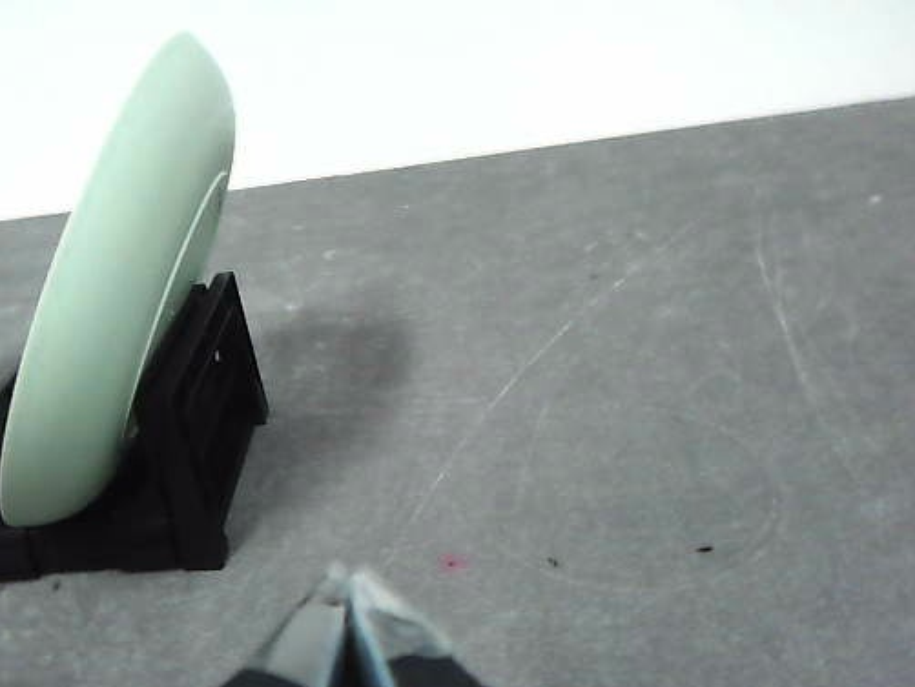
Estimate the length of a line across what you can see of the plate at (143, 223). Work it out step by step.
Real size ~ 17.6 cm
Edge pixels: (13, 526), (214, 63)
Apparent size = sqrt((214 - 13)**2 + (526 - 63)**2) = 505 px
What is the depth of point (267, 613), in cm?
30.0
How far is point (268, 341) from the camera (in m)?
0.484
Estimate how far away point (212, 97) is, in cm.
28.1
